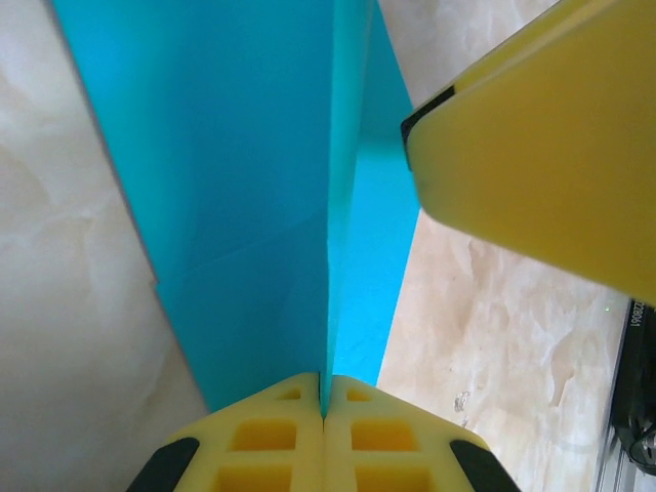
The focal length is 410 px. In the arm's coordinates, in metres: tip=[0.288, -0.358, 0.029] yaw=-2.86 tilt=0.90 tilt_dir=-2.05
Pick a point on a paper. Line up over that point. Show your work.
Paper: at (256, 183)
Spot straight below the gripper: (290, 388)
Gap right in the picture ≈ -0.014 m
Gap up in the picture ≈ 0.051 m
Picture right, in the arm's axes = (cos(yaw), sin(yaw)) = (cos(-2.86), sin(-2.86)) = (-0.961, -0.278)
Picture up, in the arm's axes = (-sin(yaw), cos(yaw)) = (0.278, -0.961)
Move = gap right · picture right + gap up · picture up = -0.014 · (-0.961, -0.278) + 0.051 · (0.278, -0.961) = (0.028, -0.045) m
New position = tip + move = (0.288, -0.358) + (0.028, -0.045) = (0.316, -0.403) m
Distance to move = √(0.028² + (-0.045)²) = 0.053 m
Lined up before moving (within 0.02 m)? 0.053 ≥ 0.02, so no
